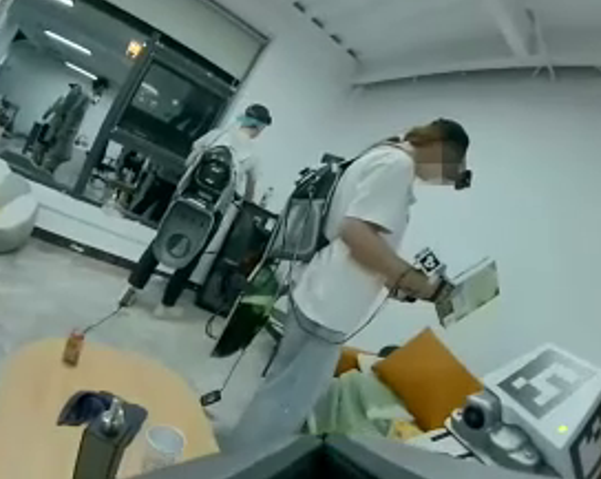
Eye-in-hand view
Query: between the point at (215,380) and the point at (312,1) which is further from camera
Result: the point at (312,1)
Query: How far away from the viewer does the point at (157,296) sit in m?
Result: 2.54 meters
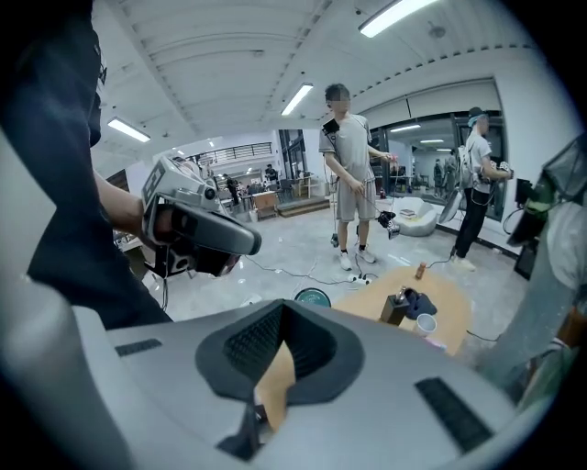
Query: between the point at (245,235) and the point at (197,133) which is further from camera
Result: the point at (197,133)
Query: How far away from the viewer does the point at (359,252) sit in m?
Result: 1.67 meters
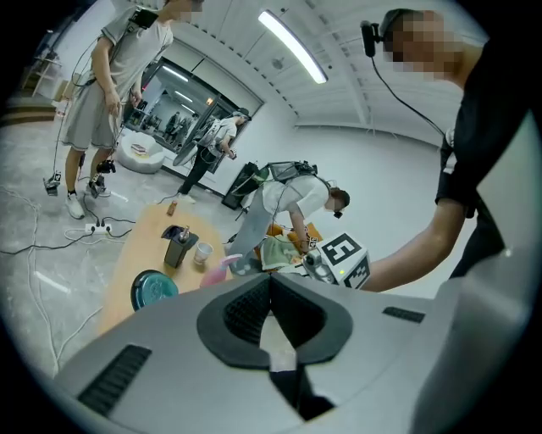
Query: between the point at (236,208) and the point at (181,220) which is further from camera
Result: the point at (236,208)
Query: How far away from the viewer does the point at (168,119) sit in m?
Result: 2.01 meters
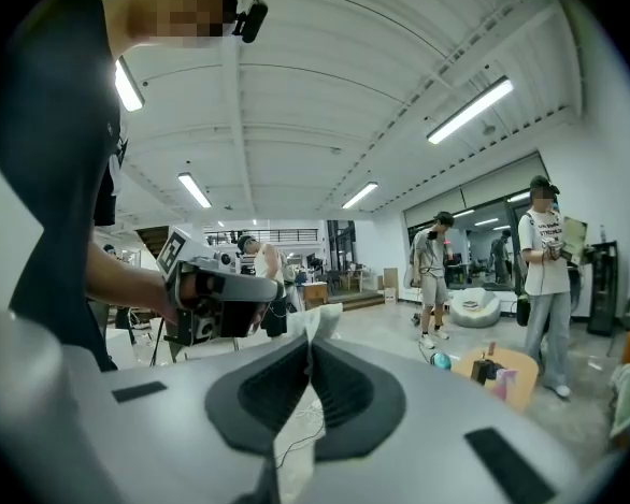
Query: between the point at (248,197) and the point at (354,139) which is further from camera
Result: the point at (248,197)
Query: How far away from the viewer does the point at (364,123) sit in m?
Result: 1.71 meters
